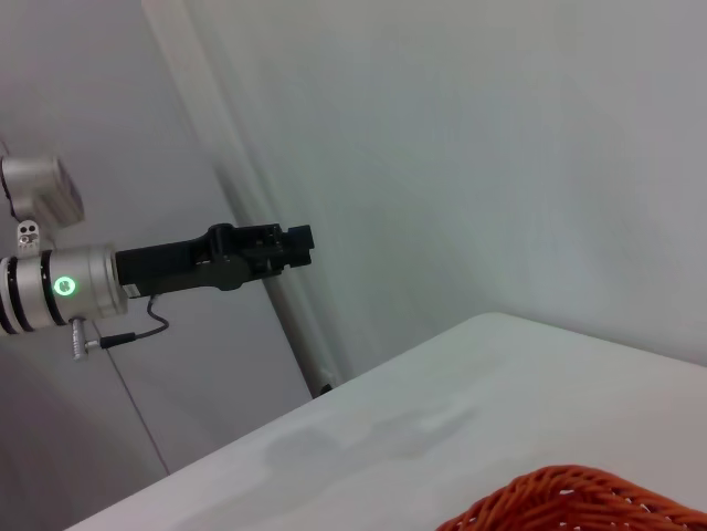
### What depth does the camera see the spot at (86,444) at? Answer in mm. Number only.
1676

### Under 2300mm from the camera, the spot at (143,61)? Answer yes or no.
Yes

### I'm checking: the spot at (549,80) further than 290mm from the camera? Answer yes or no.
Yes

